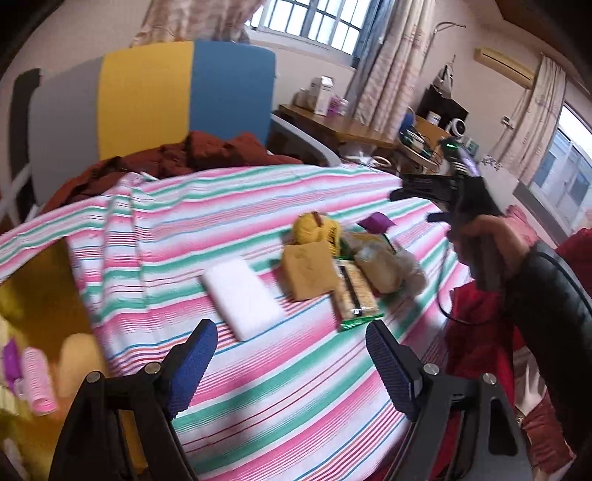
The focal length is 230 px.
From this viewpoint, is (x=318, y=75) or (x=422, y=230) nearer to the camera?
(x=422, y=230)

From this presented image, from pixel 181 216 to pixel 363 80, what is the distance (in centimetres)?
159.2

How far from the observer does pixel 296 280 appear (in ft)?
0.896

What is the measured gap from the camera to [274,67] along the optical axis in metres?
0.759

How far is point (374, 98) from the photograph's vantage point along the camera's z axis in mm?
1205

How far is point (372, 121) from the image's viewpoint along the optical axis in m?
1.334

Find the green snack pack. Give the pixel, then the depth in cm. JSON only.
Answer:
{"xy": [355, 296], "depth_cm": 27.9}

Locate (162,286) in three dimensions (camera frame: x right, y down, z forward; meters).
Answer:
(-0.152, 0.033, 0.238)

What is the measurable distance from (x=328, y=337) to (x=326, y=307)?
0.141ft

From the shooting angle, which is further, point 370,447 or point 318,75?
point 318,75

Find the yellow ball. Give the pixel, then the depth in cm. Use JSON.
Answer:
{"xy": [315, 225], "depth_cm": 32.2}

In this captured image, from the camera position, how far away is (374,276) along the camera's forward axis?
1.014 feet

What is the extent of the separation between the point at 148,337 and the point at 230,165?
1.420 feet

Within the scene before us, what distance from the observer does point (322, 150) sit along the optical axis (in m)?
0.725

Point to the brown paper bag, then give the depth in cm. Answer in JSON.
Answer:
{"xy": [310, 269], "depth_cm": 28.2}

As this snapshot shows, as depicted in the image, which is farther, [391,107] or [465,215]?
[391,107]

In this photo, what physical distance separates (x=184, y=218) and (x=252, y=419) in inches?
11.54

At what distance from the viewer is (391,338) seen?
0.092 meters

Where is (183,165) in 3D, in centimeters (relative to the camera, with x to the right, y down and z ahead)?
(-34.3, -29.7, 62.4)

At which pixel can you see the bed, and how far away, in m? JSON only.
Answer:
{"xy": [258, 192], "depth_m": 0.422}

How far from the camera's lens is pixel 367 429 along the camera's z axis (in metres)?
0.177
